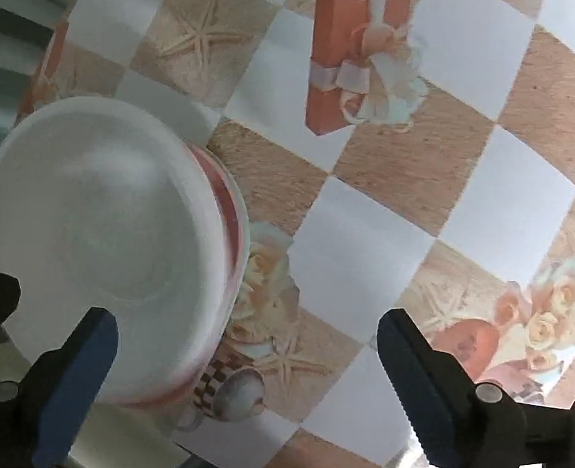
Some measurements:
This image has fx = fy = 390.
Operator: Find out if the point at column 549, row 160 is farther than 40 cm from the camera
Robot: no
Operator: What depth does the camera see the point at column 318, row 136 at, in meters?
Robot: ~0.195 m
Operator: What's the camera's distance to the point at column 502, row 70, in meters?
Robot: ~0.171 m
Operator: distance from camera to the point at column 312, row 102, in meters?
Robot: ~0.191 m
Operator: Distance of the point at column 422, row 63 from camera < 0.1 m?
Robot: no
